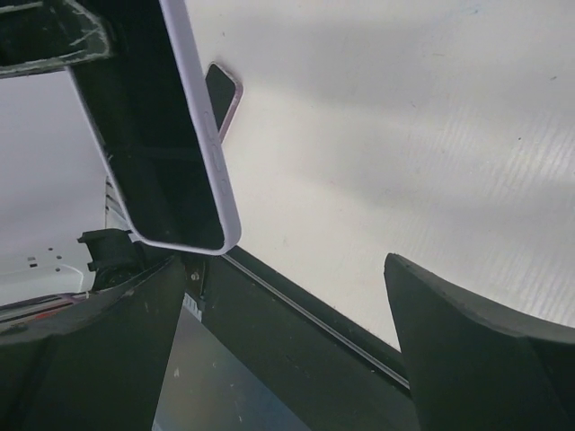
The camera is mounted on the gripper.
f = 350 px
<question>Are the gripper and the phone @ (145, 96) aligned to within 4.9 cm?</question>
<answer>Nope.</answer>
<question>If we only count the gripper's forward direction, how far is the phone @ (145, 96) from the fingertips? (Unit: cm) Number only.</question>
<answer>5.4</answer>
